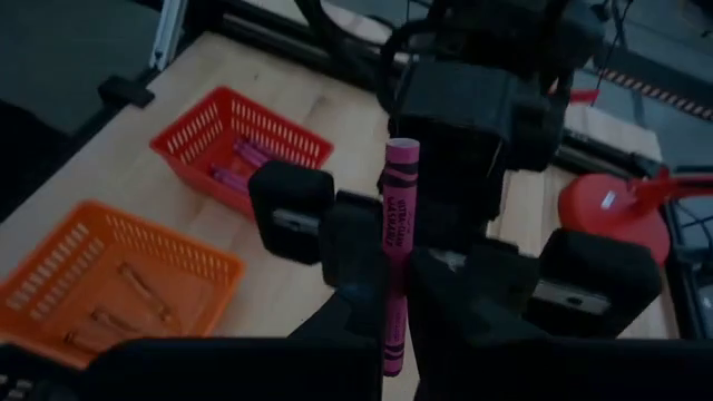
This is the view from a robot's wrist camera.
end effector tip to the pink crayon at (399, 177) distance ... 3.1 cm
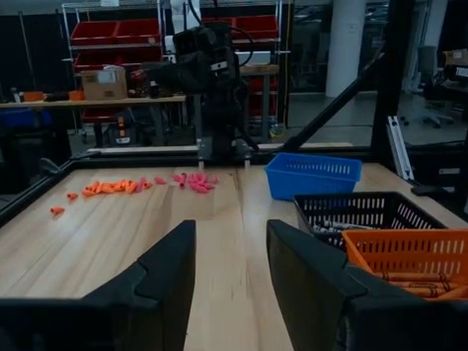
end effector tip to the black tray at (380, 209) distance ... 42.0 cm
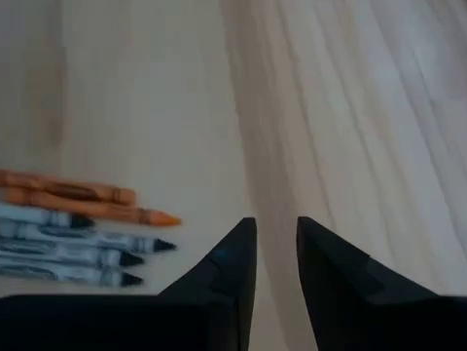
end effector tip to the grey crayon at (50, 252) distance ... 12.6 cm
